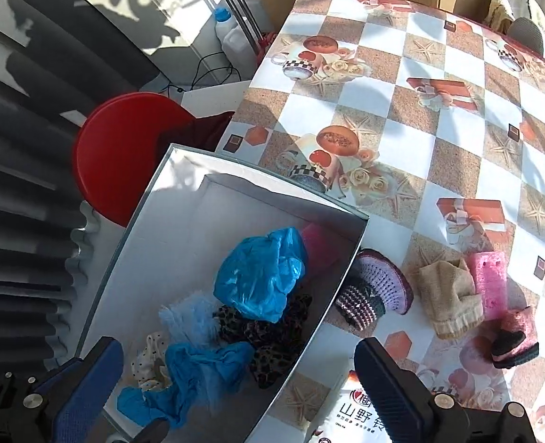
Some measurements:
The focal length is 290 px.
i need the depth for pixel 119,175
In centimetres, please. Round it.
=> Its depth is about 58 cm.
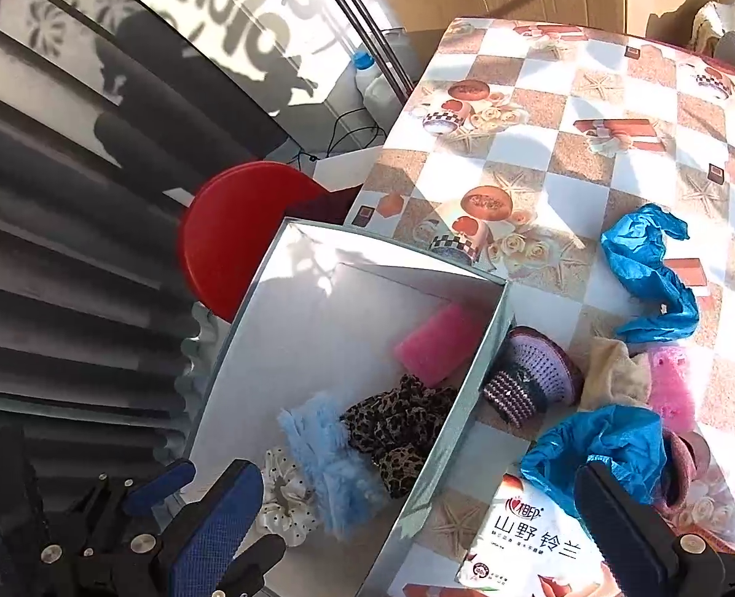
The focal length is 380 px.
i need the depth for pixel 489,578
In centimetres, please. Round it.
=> Its depth is about 20 cm.
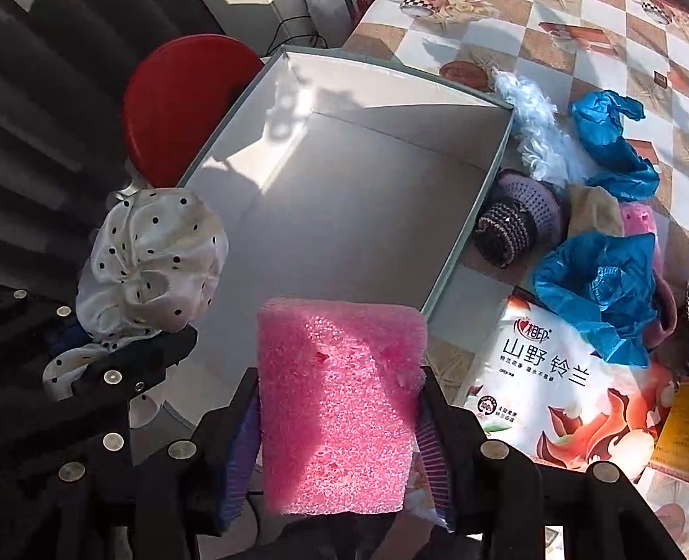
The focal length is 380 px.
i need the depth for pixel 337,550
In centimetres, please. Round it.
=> Its depth is about 40 cm.
